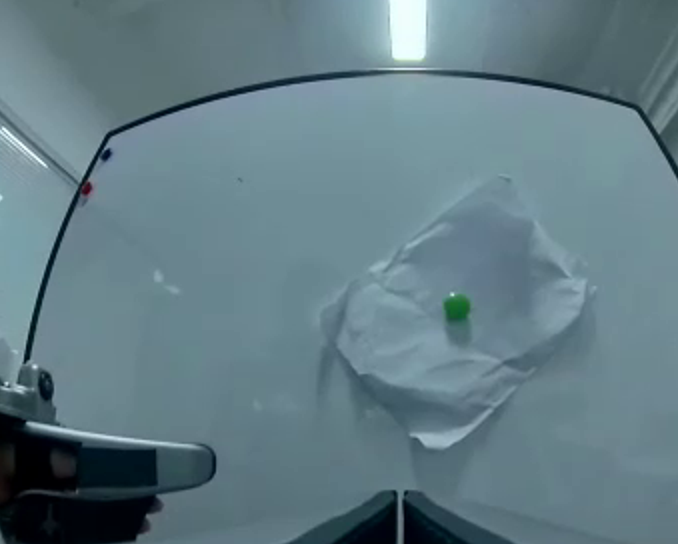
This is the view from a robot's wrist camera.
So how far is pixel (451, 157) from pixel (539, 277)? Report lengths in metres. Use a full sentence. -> Taking depth into account, pixel (451, 157) and pixel (539, 277) are 0.217 metres apart.
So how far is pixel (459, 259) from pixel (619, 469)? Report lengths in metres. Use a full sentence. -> Taking depth into account, pixel (459, 259) and pixel (619, 469) are 0.309 metres apart.
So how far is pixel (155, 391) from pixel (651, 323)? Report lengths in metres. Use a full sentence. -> Taking depth into account, pixel (155, 391) and pixel (651, 323) are 0.635 metres apart.
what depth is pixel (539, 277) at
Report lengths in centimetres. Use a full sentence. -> The range from the camera to pixel (539, 277) is 30.9 centimetres.
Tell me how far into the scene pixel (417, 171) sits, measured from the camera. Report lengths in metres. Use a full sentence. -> Pixel (417, 171) lies at roughly 0.416 metres from the camera.
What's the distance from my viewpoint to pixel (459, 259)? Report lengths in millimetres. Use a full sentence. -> The range from the camera to pixel (459, 259) is 338 millimetres.
